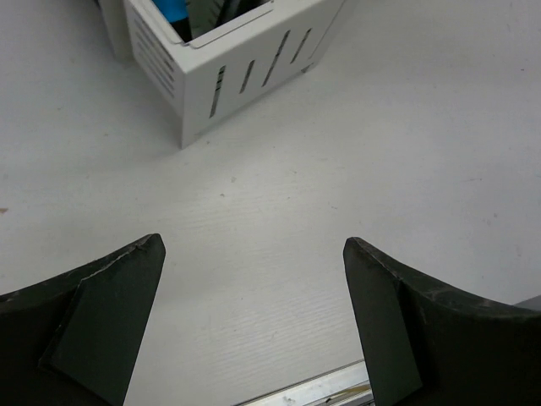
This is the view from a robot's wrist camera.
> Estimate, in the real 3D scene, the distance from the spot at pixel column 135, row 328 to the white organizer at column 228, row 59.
180 millimetres.
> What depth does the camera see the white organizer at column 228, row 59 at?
226 millimetres.
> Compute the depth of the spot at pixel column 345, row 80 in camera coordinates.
391 millimetres.
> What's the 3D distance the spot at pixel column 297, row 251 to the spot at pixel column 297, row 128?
133 millimetres.
